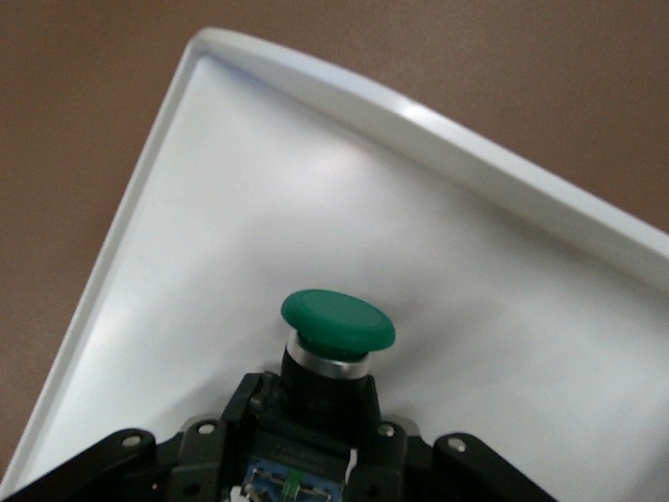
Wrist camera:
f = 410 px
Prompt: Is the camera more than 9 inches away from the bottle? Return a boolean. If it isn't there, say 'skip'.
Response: skip

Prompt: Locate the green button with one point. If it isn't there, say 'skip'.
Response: x=338, y=321

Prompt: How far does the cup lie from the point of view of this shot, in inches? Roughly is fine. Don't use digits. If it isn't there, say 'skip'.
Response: skip

